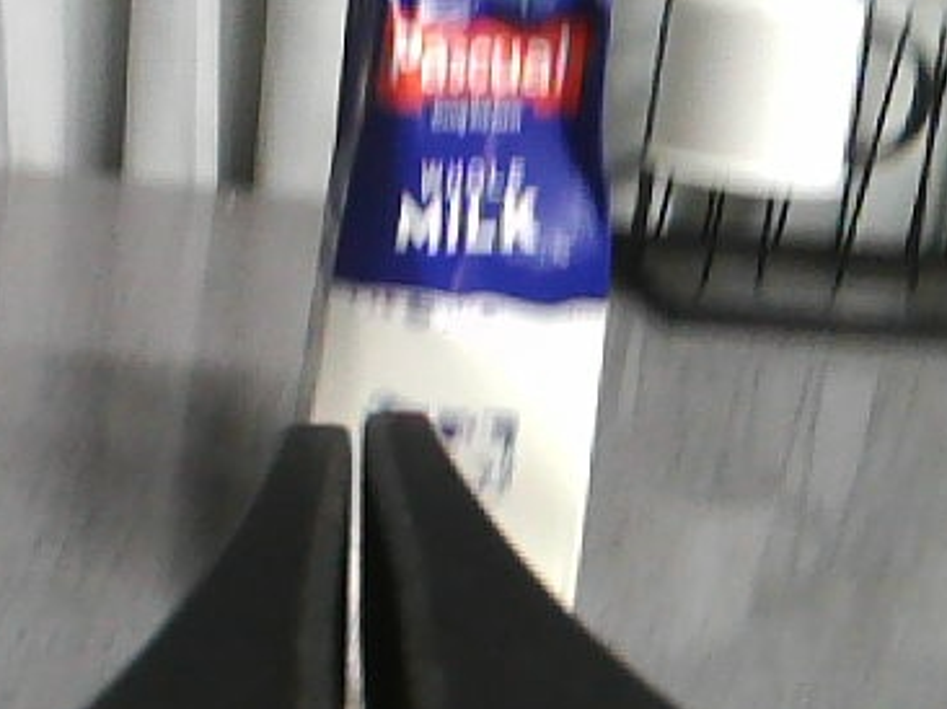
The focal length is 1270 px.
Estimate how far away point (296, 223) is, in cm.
72.3
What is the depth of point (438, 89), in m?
0.29
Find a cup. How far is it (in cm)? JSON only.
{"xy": [756, 97], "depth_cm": 58.9}
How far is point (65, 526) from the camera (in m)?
0.39
